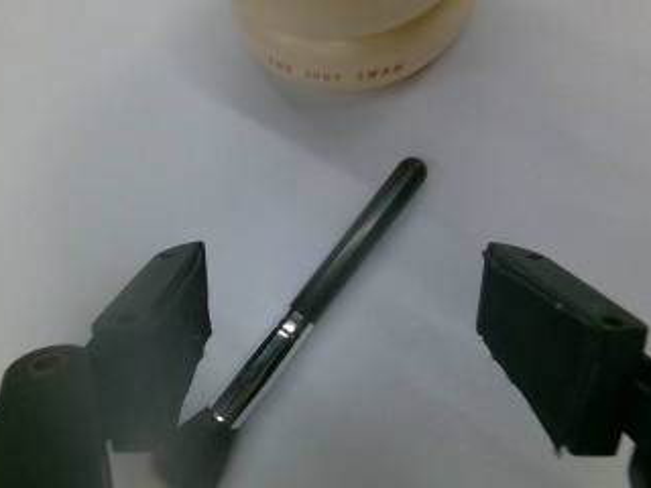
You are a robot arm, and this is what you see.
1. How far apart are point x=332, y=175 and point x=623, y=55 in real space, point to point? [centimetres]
12.3 cm
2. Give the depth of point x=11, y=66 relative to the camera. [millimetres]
218 mm
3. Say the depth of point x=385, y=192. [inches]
6.6 in
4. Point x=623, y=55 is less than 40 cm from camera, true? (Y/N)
Y
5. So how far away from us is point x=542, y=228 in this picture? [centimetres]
16.6 cm
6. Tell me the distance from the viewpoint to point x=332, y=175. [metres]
0.182 m
